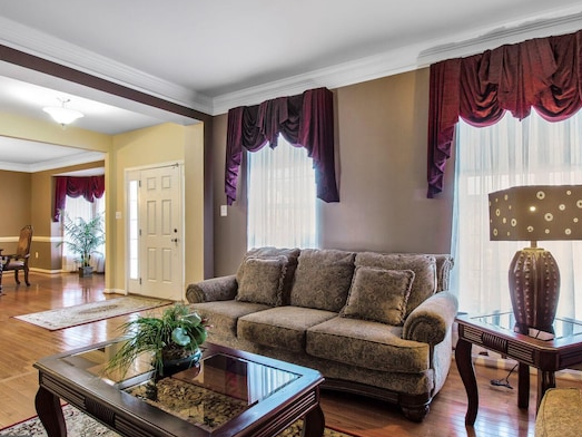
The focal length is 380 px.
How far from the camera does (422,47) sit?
10.3 feet

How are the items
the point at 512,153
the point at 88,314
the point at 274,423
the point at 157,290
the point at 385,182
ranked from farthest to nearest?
the point at 157,290 → the point at 88,314 → the point at 385,182 → the point at 512,153 → the point at 274,423

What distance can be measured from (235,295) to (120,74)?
240cm

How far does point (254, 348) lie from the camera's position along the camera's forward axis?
9.15ft

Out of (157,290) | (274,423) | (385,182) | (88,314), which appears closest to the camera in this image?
(274,423)

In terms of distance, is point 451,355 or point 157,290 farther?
point 157,290

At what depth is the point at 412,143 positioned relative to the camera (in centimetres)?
322

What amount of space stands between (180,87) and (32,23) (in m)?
1.49

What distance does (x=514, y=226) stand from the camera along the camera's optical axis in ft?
6.47

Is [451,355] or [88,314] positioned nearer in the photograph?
[451,355]

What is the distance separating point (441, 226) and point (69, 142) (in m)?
5.50

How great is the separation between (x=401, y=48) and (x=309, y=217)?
1.77 meters

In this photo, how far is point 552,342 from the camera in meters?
1.68

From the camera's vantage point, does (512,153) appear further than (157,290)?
No

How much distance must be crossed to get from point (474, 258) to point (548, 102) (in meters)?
1.25

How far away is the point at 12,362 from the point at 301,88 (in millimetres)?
3561

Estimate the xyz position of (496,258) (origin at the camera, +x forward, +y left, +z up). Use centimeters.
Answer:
(285, -162, -31)

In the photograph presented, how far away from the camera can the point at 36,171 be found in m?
9.34

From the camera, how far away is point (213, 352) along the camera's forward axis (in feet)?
6.64

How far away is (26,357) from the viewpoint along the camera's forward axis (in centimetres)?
337

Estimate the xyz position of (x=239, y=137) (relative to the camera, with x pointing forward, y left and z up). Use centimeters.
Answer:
(428, 57, 91)

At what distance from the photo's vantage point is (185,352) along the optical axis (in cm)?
180

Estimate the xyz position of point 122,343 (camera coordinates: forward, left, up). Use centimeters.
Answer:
(201, 88, -66)
